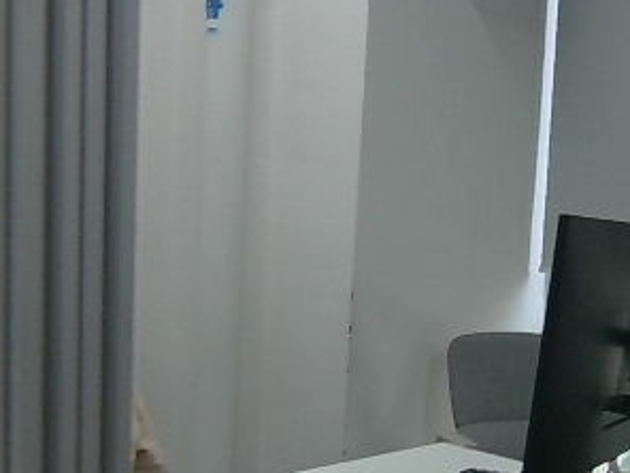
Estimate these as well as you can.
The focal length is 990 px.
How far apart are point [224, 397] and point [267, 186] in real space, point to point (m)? roughly 0.576 m
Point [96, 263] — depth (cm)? roughly 50.3 cm
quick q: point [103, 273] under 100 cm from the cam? yes
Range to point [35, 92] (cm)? roughly 48.2 cm
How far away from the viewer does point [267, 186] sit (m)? roughly 2.667 m
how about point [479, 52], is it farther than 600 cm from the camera no
